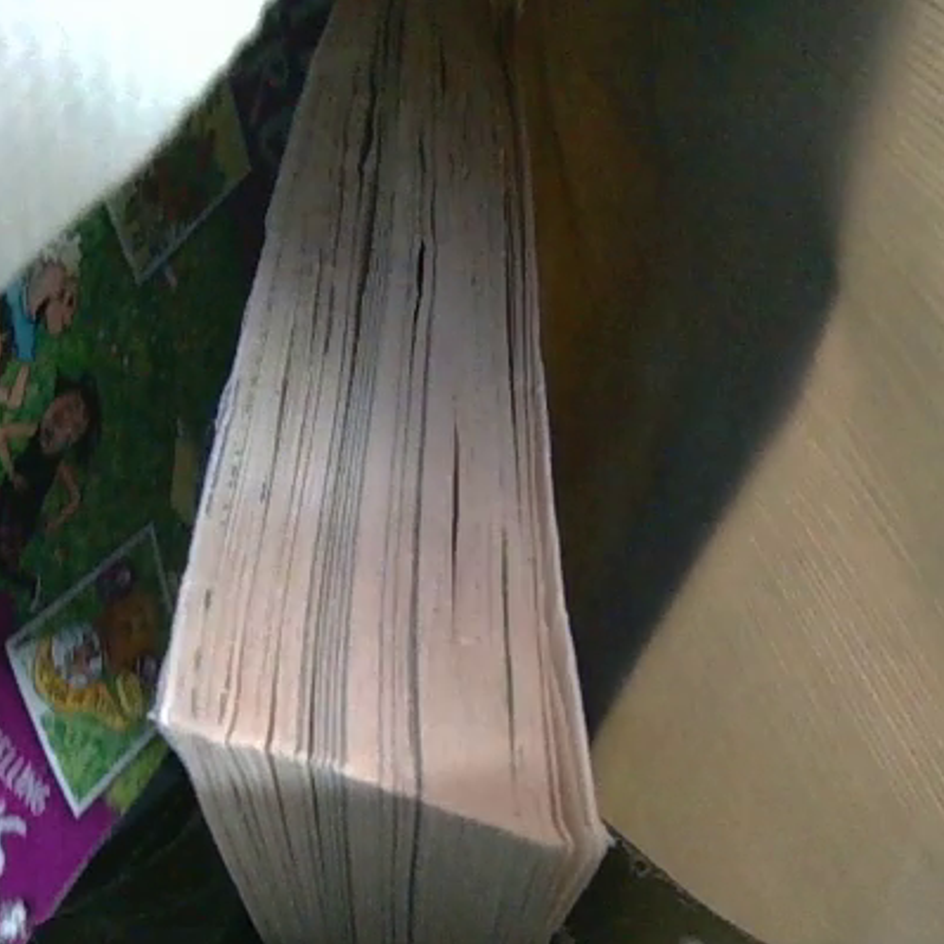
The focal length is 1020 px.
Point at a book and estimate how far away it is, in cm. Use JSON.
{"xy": [370, 703], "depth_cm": 7.0}
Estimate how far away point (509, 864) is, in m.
0.070
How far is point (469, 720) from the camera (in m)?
0.071
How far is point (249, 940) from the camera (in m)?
0.071
